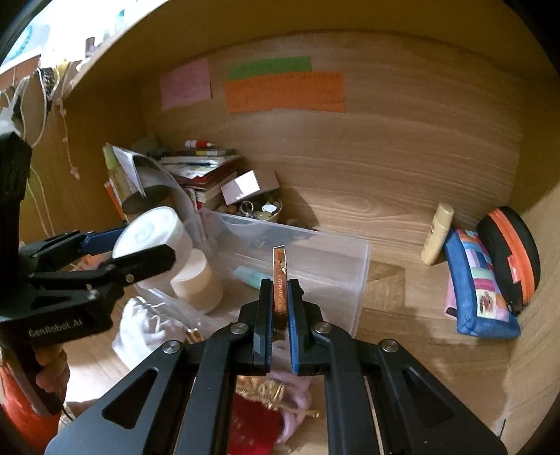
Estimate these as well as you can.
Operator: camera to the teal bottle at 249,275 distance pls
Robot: 292 mm.
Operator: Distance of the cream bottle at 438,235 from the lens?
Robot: 253 mm.
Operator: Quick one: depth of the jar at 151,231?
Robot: 142 mm.
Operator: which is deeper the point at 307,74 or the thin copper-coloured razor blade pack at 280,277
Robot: The point at 307,74.
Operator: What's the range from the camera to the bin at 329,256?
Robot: 273 mm.
